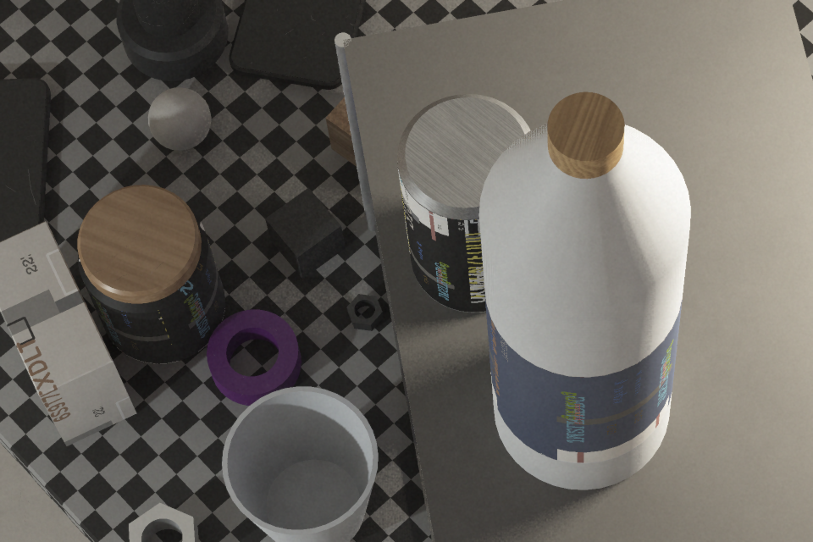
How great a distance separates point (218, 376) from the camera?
1507 mm

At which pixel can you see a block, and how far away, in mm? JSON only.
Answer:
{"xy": [306, 233], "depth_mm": 1526}

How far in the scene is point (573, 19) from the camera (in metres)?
1.340

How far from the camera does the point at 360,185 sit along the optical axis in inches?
59.32

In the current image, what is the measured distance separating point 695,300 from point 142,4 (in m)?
0.456

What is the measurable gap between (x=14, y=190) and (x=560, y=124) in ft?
2.240

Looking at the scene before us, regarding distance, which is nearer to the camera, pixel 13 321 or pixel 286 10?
pixel 13 321

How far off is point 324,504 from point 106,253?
0.199 m

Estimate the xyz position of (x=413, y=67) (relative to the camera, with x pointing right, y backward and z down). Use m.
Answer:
(0.004, -1.334, -0.109)

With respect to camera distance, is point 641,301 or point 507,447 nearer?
point 641,301

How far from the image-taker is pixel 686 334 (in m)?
1.264

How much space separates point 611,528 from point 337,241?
1.233 feet

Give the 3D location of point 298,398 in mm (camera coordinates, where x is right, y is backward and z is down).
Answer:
(-62, -1437, 73)

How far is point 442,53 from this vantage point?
4.385 ft

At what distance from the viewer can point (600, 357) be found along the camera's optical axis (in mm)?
1073

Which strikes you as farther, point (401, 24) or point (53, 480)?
point (401, 24)

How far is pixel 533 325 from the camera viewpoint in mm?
1054

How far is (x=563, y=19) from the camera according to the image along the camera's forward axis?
1341 mm
